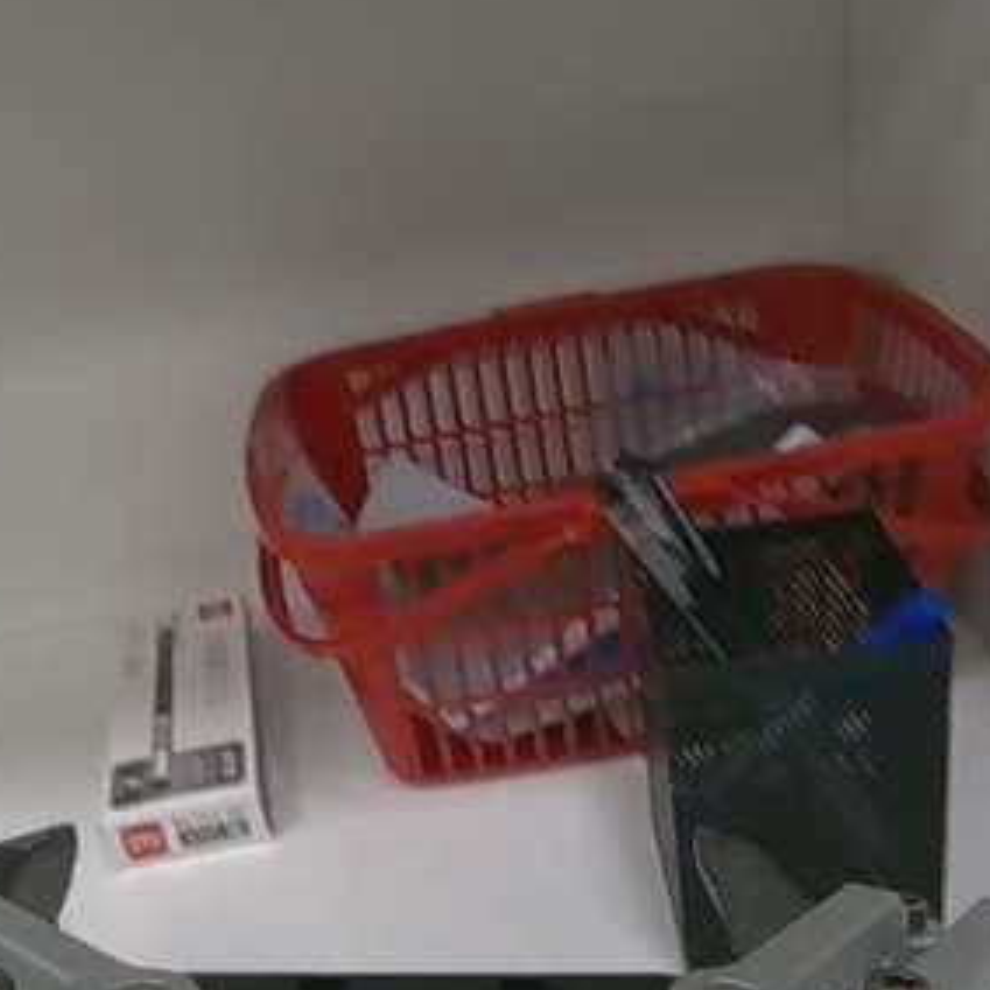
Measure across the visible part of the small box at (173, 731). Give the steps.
True size ≈ 5.7 cm
Edge pixels: (109, 738), (255, 723)
Apparent size = √((255 - 109)² + (738 - 723)²) = 147 px
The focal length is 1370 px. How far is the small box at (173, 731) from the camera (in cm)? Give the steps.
Distance = focal length × true size / apparent size = 1370 × 5.7 / 147 = 53.1 cm
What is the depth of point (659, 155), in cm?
54.9
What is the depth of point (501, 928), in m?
0.425
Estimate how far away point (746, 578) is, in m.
0.399
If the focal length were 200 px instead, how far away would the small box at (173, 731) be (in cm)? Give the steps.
Distance = focal length × true size / apparent size = 200 × 5.7 / 147 = 7.8 cm
